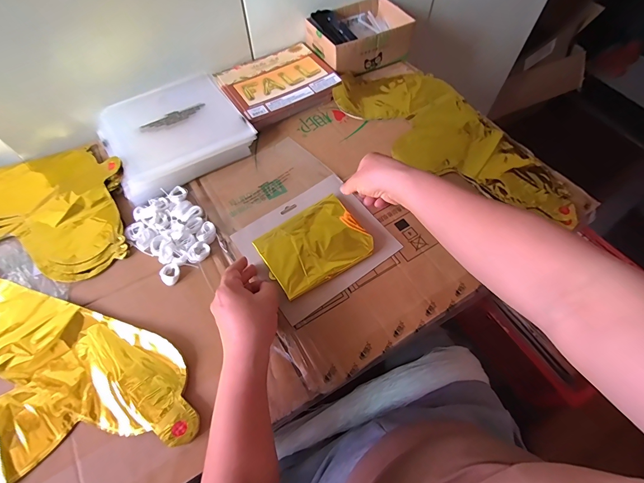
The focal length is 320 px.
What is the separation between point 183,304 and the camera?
41.6cm

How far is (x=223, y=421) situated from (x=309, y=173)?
0.376 metres

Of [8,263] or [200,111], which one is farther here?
[200,111]

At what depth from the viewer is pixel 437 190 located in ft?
1.149

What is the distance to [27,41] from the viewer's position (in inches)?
20.12

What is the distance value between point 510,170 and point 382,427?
1.471 ft

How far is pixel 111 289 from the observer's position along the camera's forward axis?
0.430m

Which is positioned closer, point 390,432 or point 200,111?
point 390,432

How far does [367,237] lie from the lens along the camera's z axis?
1.490ft

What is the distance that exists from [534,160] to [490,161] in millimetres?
73

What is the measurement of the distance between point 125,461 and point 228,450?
0.158m

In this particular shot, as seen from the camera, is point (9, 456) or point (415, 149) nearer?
point (9, 456)

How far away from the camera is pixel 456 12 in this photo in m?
1.011

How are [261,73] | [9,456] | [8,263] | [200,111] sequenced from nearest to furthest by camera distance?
[9,456]
[8,263]
[200,111]
[261,73]

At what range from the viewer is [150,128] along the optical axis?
558 millimetres

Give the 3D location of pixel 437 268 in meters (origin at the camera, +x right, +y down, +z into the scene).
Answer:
(0.161, 0.038, 0.457)

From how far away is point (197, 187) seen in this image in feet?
1.722

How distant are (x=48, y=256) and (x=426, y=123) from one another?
0.639m

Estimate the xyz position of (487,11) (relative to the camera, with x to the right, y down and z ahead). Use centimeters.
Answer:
(50.5, -70.5, 101.5)

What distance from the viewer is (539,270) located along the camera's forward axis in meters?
0.279

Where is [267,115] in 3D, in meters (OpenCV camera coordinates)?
(-0.099, -0.226, 0.579)

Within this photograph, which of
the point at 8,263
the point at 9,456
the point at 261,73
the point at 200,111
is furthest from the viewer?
the point at 261,73

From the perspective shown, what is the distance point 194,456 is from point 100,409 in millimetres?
121
